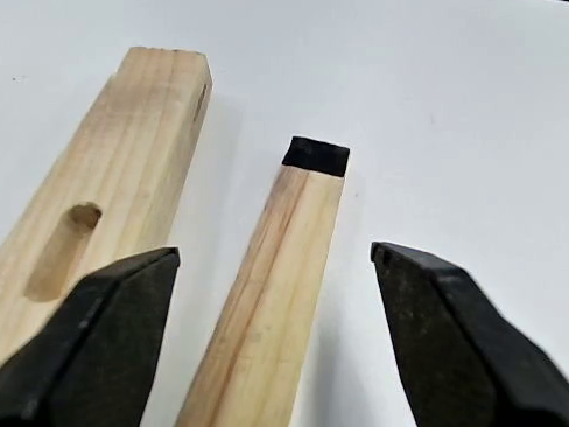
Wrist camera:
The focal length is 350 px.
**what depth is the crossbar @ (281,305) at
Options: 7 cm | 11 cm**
11 cm

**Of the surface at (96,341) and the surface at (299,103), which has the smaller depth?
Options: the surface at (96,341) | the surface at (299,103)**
the surface at (96,341)

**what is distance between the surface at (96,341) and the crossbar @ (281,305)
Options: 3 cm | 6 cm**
6 cm

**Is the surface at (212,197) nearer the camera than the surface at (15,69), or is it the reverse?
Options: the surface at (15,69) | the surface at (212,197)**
the surface at (212,197)

